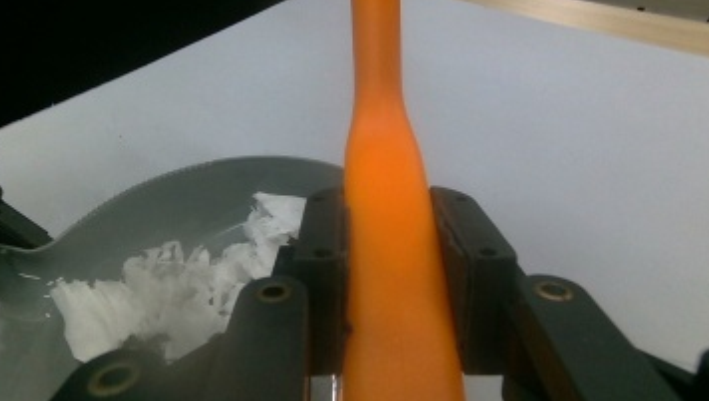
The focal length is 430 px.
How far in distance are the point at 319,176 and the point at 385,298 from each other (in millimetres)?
154

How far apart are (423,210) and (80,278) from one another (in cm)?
17.6

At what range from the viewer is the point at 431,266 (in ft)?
0.292

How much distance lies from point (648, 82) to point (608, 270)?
16.2 centimetres

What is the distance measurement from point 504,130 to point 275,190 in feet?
0.469

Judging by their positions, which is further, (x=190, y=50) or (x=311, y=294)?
(x=190, y=50)

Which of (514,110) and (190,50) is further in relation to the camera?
(190,50)

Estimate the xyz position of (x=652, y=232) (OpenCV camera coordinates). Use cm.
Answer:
(13.8, 1.5, 20.1)

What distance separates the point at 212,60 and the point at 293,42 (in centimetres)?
7.5

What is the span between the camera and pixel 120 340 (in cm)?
17.4

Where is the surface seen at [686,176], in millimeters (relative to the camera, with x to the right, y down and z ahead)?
(169, -12, 222)

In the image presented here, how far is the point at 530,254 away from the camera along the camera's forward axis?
200mm

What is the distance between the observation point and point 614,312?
0.575 feet

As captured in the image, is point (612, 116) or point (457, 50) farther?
point (457, 50)

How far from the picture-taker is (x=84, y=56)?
0.637m

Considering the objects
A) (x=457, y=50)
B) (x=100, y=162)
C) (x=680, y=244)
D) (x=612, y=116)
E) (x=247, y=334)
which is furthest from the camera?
(x=457, y=50)

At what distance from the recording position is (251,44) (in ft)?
1.302

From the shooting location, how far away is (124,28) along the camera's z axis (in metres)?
0.655

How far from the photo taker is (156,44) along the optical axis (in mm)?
698

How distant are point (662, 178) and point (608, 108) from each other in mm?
64

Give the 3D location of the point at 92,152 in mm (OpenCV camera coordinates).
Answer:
(-187, -34, 305)

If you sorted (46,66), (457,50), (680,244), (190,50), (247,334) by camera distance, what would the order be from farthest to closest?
(46,66) > (190,50) > (457,50) > (680,244) > (247,334)

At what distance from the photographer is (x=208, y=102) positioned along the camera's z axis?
1.088ft
